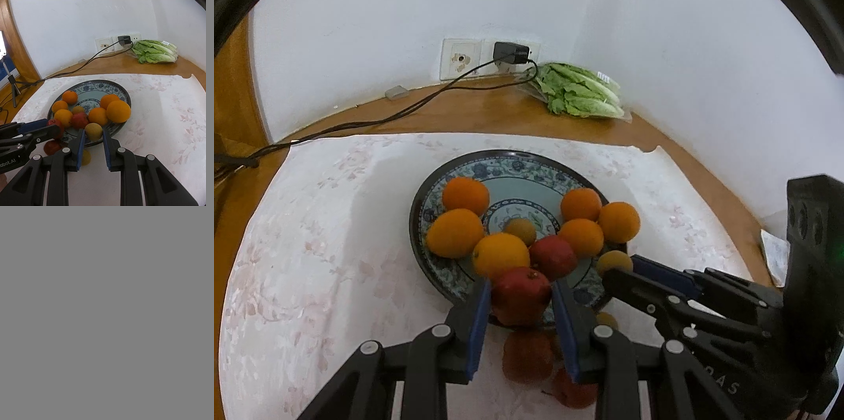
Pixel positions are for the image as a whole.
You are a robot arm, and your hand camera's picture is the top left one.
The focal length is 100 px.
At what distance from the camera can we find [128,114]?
0.14 metres

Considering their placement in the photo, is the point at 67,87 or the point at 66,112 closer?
the point at 66,112

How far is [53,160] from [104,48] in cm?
50.6

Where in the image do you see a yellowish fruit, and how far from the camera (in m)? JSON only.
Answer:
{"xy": [93, 131], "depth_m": 0.118}

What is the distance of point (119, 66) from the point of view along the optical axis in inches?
13.42

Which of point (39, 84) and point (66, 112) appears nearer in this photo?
point (66, 112)

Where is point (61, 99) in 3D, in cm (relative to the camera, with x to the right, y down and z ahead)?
(-10.3, -0.9, 23.2)

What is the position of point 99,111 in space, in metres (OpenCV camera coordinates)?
(-0.006, 0.014, 0.155)

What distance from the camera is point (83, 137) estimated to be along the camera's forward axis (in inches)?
3.94

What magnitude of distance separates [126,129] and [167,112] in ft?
0.29

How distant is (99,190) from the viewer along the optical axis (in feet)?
0.31

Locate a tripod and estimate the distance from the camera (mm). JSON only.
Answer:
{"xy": [13, 81], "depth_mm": 314}

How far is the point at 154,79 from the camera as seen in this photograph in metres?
0.24

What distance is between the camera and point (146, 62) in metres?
0.33

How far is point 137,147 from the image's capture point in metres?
0.13

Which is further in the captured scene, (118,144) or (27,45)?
(27,45)

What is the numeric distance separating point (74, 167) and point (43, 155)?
131 millimetres

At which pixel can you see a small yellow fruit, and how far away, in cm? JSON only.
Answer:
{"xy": [78, 109], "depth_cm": 18.1}

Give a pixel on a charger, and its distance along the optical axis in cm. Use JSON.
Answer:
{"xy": [124, 40], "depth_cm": 38.0}

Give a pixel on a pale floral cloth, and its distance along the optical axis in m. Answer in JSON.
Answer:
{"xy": [173, 118], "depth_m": 0.147}

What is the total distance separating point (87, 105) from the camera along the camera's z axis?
8.32 inches

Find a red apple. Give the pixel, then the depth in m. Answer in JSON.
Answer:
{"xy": [79, 120], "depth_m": 0.156}

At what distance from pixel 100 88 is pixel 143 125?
135mm
